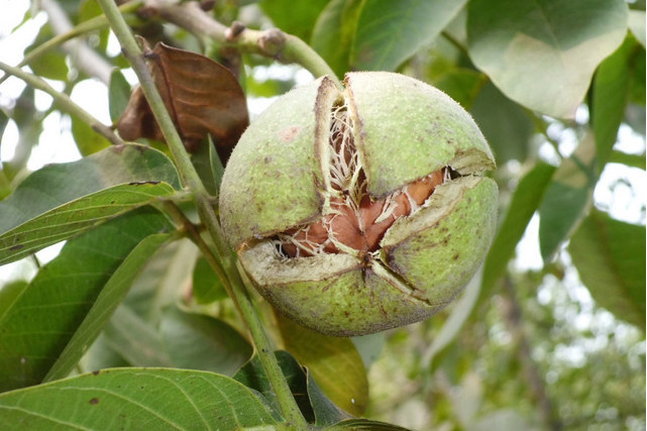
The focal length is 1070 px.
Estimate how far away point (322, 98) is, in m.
0.199
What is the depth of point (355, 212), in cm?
19.7
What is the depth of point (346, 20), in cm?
28.1
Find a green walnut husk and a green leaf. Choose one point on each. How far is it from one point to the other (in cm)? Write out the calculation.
Green walnut husk: pixel (388, 167), depth ≈ 18.8 cm
Green leaf: pixel (105, 306), depth ≈ 21.6 cm
Offset in the image plane ≈ 6.1 cm
Depth offset = 21.6 − 18.8 = 2.8 cm
Total distance = √(offset in the image plane² + depth offset²) = √(6.1² + 2.8²) = 6.7 cm
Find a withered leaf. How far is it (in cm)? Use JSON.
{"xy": [189, 101], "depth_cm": 23.5}
